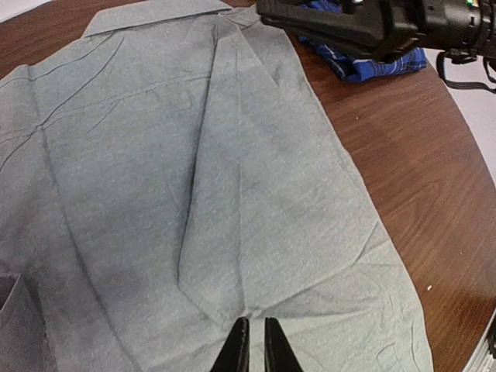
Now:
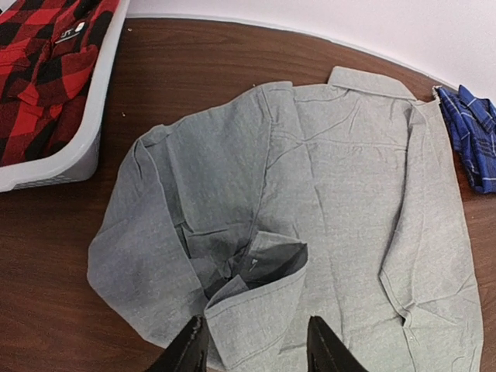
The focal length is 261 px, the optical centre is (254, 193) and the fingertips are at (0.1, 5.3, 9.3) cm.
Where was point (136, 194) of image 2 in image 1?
out of view
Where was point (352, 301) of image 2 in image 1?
[139, 329]
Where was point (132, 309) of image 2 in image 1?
out of view
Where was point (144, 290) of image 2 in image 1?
out of view
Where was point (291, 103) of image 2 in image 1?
[14, 93]
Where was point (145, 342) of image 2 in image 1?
out of view
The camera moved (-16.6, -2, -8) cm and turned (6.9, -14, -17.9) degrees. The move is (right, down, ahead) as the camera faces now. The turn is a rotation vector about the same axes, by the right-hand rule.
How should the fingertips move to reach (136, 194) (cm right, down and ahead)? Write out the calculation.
Same point in image 1: out of view, so can't triangulate
Depth ≈ 18.5 cm
Right of the camera ≈ -9.0 cm
Down from the camera ≈ 0.0 cm
Offset = (right, down, depth) - fingertips = (-9.0, 0.0, 18.5) - (0.1, 5.3, 9.3) = (-9.1, -5.3, 9.2) cm
Between the fingers? no
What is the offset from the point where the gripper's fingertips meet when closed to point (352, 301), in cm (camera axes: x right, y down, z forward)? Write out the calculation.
Same point in image 1: (139, 329)
Lens distortion: too large to triangulate
Depth ≈ 23.6 cm
Right of the camera ≈ 9.8 cm
Down from the camera ≈ 10.8 cm
Offset = (right, down, depth) - fingertips = (9.8, 10.8, 23.6) - (0.1, 5.3, 9.3) = (9.7, 5.5, 14.3) cm
Between the fingers? no
